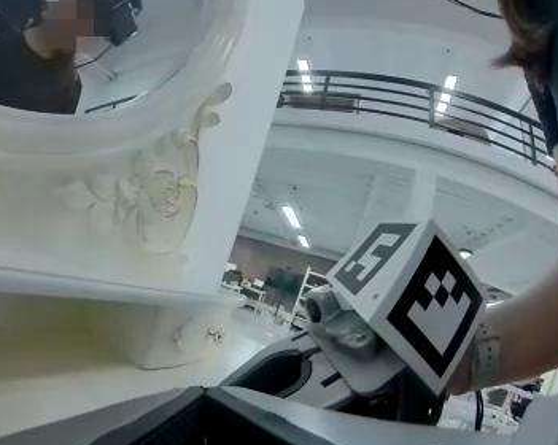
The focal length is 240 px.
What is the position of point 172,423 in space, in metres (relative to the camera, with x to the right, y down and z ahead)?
(-0.032, 0.069, 0.058)

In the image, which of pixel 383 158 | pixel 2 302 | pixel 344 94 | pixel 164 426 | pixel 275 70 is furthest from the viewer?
pixel 344 94

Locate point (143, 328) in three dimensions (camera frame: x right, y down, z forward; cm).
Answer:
(-12.3, 9.8, 18.4)

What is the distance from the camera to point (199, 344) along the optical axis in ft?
0.79

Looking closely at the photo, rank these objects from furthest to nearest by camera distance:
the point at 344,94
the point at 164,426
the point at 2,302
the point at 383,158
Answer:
the point at 344,94, the point at 383,158, the point at 2,302, the point at 164,426

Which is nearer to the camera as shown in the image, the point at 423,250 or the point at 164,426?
the point at 164,426

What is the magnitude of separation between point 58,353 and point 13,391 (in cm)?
6.8

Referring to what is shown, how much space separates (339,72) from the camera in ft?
10.43

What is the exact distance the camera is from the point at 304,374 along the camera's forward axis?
0.14m

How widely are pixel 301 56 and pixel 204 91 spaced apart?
155.27 inches

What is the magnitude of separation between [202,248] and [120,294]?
13.53 inches

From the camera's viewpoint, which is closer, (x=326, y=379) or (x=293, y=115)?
(x=326, y=379)

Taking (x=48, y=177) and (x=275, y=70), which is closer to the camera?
(x=48, y=177)

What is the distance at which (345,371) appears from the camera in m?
0.12

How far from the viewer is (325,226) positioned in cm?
438.0

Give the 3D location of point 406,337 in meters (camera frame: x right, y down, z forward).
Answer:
(0.062, 0.050, 0.105)

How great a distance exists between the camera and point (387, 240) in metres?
0.15

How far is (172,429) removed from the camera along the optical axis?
0.190 ft

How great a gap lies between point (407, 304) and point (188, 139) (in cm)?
33.1

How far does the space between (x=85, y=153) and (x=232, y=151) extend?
1.160ft

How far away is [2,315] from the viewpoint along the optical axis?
10.8cm

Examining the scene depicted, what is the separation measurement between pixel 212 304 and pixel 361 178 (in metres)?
3.34

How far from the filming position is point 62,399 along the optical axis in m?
0.09
